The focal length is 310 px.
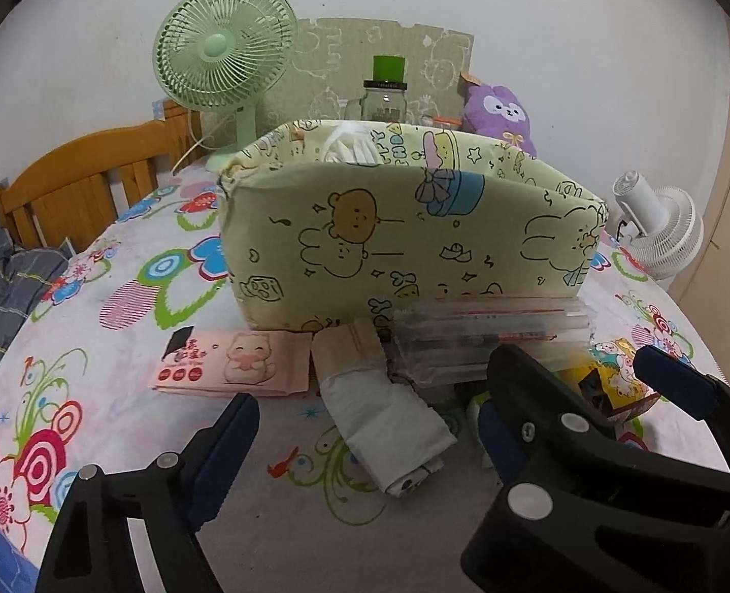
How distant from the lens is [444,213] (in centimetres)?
12.5

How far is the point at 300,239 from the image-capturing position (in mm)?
131

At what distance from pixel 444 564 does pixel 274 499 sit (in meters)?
0.074

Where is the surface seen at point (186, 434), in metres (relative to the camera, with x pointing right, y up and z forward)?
(-0.086, -0.065, 0.122)

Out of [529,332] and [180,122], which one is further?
[180,122]

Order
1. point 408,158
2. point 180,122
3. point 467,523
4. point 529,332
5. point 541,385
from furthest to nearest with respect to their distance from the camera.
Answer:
point 180,122, point 408,158, point 529,332, point 467,523, point 541,385

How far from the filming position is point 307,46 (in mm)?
459

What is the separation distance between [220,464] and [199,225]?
0.284 meters

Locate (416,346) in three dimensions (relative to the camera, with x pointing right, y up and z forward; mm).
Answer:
(22, -21, 130)

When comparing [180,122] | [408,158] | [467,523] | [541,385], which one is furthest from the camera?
[180,122]

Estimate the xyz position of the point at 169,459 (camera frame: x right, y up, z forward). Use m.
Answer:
(-0.050, -0.040, 0.060)

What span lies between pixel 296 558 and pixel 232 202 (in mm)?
143

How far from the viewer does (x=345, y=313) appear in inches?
6.30

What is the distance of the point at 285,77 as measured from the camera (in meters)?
0.498

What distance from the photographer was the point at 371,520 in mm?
101

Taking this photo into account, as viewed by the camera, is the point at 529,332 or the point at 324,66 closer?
the point at 529,332

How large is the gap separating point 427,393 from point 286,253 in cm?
9.6

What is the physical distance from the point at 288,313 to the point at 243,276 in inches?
1.20

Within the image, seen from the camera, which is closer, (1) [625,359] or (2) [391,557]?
(2) [391,557]

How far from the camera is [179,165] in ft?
1.777

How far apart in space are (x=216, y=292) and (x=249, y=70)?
1.094 feet

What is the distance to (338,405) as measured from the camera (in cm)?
13.3

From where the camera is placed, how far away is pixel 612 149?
0.569m
